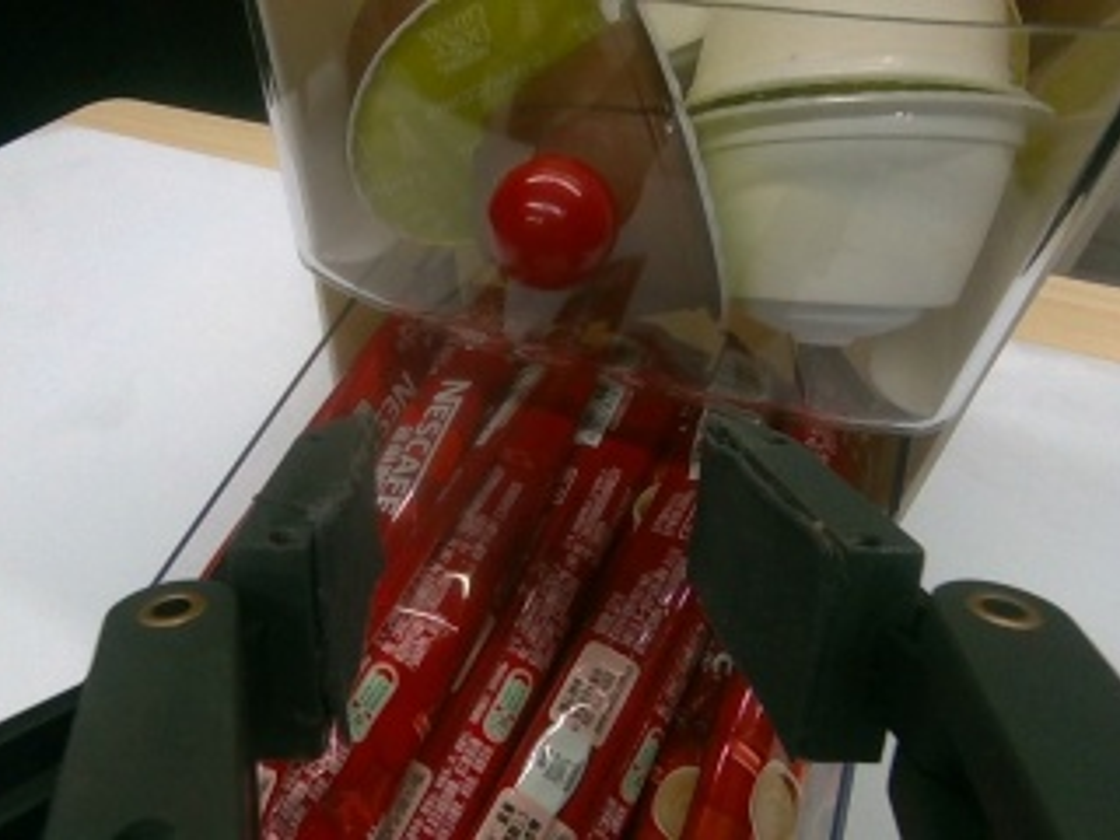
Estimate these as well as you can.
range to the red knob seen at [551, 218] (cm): 9.8
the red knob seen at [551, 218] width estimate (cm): 1.7
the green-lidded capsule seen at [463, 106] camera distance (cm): 12.3
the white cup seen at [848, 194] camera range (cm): 10.7
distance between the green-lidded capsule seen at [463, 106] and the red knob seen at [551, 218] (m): 0.037
